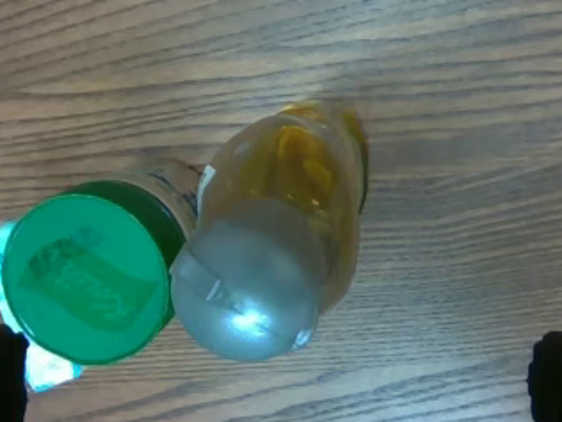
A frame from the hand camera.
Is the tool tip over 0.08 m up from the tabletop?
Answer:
Yep
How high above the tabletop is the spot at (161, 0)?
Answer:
It's 0.000 m up.
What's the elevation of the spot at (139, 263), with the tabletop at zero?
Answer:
Its height is 0.082 m.
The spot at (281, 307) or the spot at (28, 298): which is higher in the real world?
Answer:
It's the spot at (281, 307).
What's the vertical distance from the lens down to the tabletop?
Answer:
The camera is at 0.271 m.
